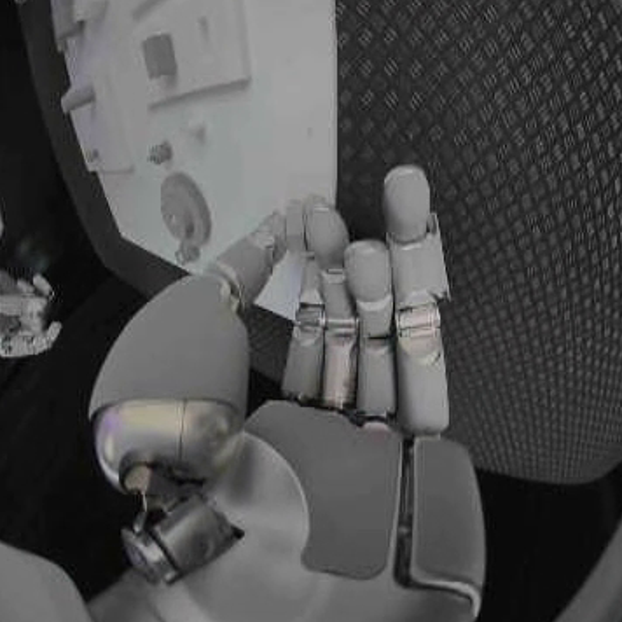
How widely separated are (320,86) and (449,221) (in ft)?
0.304

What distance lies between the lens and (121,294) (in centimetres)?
107.4

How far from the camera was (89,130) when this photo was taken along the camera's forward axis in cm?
17.0

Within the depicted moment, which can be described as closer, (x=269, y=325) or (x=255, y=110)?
(x=255, y=110)

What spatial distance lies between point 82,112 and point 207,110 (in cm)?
22.8

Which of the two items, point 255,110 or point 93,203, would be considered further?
point 93,203

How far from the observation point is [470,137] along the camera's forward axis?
0.090 meters

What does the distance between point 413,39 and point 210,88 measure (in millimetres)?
126

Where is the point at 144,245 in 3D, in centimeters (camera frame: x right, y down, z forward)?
(-25.3, -7.4, 29.4)

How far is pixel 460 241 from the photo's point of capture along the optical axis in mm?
123

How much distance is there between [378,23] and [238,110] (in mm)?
94

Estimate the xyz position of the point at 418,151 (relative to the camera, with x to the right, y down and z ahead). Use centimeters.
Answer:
(5.9, -6.4, 10.6)

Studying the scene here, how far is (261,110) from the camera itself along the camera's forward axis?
0.387 ft

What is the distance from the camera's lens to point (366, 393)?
98 millimetres

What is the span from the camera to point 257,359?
12.40 inches

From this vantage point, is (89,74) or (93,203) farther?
(93,203)

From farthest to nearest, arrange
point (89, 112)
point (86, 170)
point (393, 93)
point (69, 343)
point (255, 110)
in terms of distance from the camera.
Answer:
1. point (69, 343)
2. point (86, 170)
3. point (89, 112)
4. point (255, 110)
5. point (393, 93)

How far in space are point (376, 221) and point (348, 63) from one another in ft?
0.245

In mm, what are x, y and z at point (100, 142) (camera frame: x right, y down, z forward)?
(-251, -157, 177)

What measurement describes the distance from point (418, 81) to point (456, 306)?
11.5 cm

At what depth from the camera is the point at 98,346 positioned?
33.58 inches

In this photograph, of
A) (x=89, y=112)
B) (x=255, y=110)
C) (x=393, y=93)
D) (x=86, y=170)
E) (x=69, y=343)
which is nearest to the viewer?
(x=393, y=93)

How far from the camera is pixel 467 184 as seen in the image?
0.104 m
